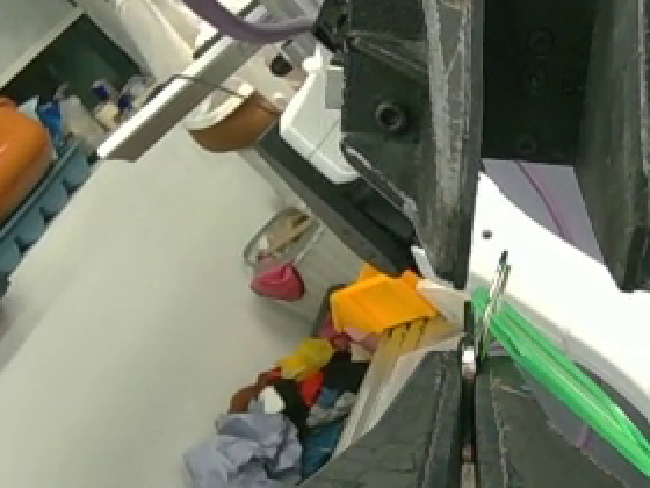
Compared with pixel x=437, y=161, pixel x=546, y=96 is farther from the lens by 0.057 metres.
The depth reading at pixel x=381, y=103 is 0.194 metres.
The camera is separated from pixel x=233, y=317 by 2.884 metres.
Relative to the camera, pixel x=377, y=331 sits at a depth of 1.111 metres.
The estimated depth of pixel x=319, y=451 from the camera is 2.580 metres.
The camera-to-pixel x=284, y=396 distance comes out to 2.663 metres.
